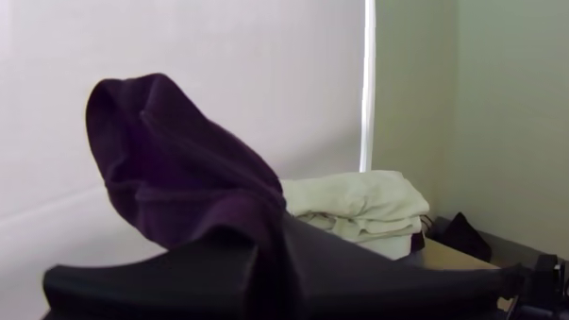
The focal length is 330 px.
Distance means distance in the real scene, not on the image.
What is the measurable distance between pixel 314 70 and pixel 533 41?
53.33 inches

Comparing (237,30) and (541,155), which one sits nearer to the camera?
(237,30)

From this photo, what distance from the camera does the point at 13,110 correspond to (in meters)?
0.376

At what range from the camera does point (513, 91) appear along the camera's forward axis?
4.642 feet

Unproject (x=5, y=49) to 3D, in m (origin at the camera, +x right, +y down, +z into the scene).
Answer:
(-0.427, -0.161, 0.339)

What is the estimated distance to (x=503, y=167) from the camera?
1.583 m

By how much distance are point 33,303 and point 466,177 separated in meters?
2.065

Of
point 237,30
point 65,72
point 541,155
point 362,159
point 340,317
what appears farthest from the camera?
point 541,155

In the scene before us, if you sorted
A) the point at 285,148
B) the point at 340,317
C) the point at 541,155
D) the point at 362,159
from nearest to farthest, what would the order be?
the point at 340,317 < the point at 285,148 < the point at 362,159 < the point at 541,155

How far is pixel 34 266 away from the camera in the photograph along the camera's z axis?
442 mm

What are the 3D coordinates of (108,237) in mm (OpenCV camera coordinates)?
(-330, 152, 539)

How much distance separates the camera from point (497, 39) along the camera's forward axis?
1383 mm

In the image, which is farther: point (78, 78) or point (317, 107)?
point (317, 107)

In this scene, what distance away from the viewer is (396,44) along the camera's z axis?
1.055 m

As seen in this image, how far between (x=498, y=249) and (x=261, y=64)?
6.319 ft

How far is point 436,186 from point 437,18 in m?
0.899

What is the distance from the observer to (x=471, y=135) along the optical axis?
5.474 feet

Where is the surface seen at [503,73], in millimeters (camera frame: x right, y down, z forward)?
(1192, -443, 1427)

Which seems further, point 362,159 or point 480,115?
point 480,115

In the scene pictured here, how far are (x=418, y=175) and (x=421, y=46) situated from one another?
0.585m

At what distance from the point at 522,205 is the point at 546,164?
29.3cm

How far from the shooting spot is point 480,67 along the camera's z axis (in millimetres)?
1508

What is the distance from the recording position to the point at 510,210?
160.7 cm
